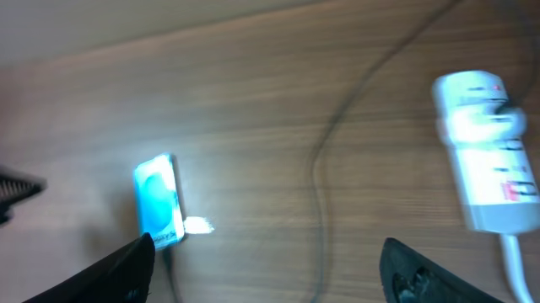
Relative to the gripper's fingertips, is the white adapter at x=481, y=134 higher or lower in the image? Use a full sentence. The white adapter at x=481, y=134 is higher in the image.
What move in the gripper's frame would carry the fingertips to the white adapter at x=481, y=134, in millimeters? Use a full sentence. Move the gripper 243 millimeters to the right, 40 millimeters down and 219 millimeters forward.
